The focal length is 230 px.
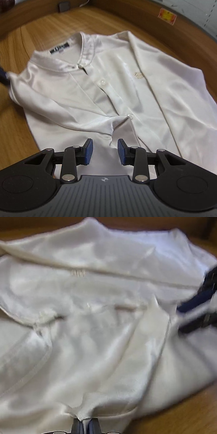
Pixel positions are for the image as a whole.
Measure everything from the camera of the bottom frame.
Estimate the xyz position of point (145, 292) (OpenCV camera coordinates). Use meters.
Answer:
(0.062, -0.056, 0.389)

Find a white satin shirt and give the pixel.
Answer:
[88,337]

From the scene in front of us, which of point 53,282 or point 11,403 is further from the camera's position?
point 53,282

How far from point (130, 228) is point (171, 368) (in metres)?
0.473

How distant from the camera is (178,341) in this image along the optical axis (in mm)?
310

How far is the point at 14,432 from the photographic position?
17.5 centimetres

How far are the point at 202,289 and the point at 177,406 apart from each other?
0.156m

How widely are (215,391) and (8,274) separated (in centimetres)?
34.0

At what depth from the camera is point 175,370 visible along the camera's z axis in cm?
27.6

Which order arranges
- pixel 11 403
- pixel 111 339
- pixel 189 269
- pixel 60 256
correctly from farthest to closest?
pixel 189 269 > pixel 60 256 > pixel 111 339 > pixel 11 403

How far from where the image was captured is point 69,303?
314 mm

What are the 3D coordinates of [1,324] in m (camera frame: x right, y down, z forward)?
(-0.127, -0.005, 0.261)

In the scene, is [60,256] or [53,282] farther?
[60,256]

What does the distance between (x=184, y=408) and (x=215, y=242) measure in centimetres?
73.9

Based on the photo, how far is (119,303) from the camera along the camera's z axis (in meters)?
0.341

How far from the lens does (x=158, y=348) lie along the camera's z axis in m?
0.275

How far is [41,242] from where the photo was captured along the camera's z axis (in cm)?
40.3

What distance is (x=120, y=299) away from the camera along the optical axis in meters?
0.352
